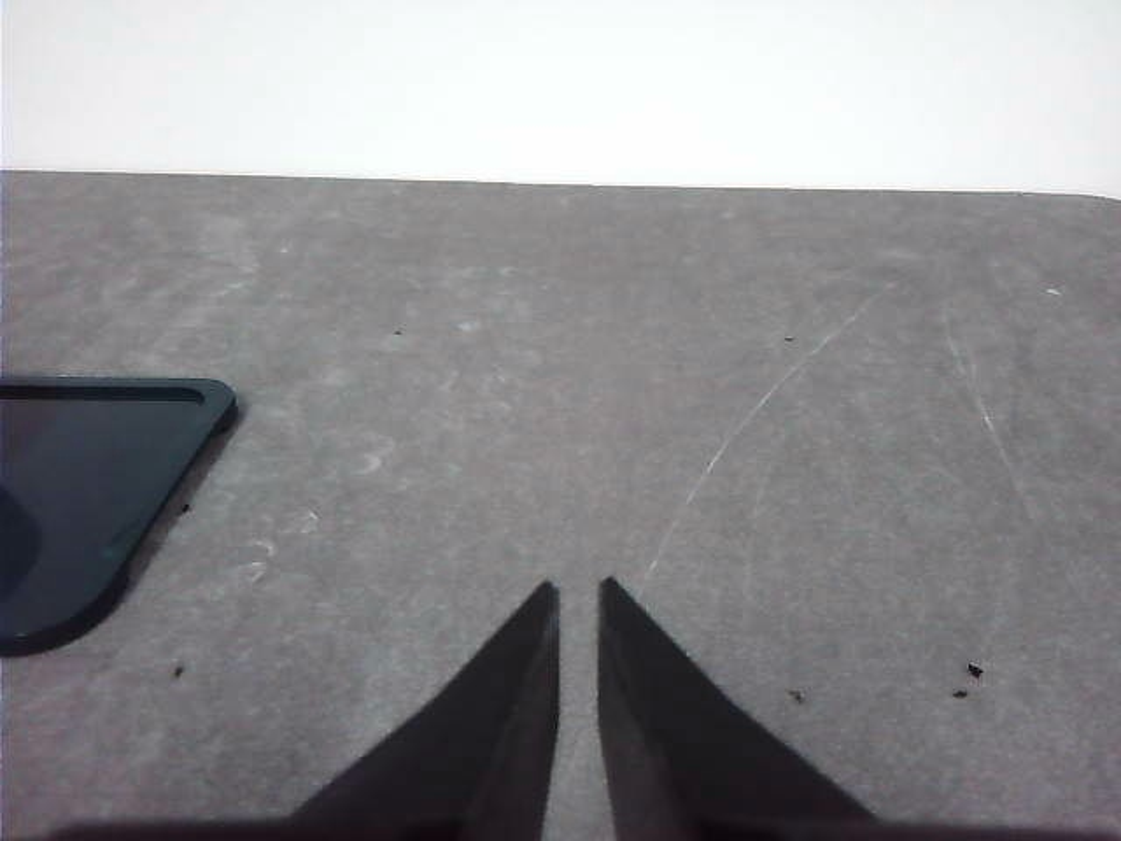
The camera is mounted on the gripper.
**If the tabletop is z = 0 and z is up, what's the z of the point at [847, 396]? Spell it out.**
Zero centimetres.

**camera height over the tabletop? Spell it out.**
Twenty-one centimetres.

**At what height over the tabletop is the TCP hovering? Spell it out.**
Twelve centimetres.

